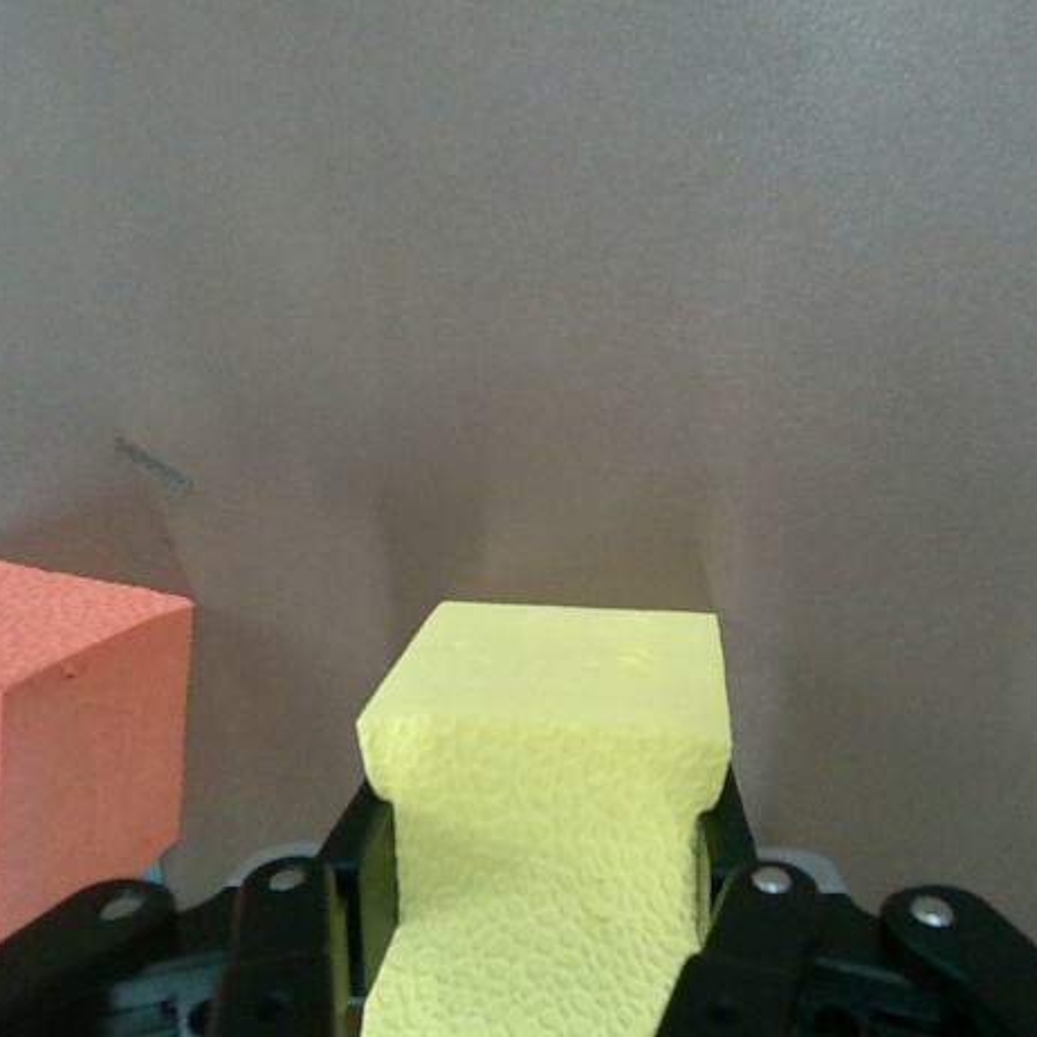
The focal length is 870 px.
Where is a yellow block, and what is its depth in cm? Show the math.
Pixel: (546, 746)
Endpoints: (396, 820), (694, 820)
Span in pixels = 694 - 396 = 298 px
Physical span: about 4.6 cm
Distance = focal length * physical span / span in pixels = 870 * 4.6 / 298 = 13.4 cm
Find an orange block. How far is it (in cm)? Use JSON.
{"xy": [32, 683], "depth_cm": 14.9}
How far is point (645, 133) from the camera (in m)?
0.174
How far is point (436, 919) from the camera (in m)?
0.137
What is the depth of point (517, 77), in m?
0.174
